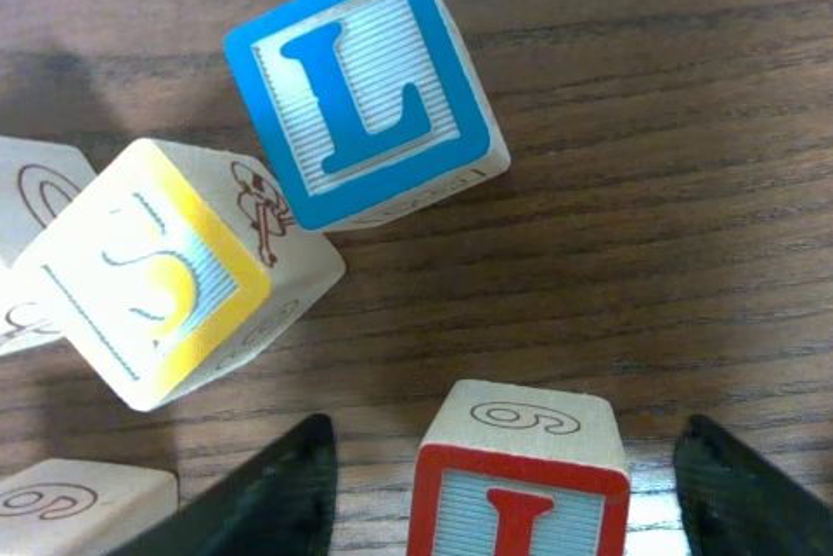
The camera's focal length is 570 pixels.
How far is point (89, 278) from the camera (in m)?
0.080
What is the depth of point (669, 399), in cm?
10.5
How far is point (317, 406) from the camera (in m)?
0.111
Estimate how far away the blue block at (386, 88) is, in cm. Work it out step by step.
Real span ≈ 3.0 cm
Endpoints: (263, 142), (466, 53)
Apparent span = √((466 − 263)² + (142 − 53)²) = 222 px
Depth = focal length × real span ÷ apparent span = 570 × 3.0 ÷ 222 = 7.7 cm
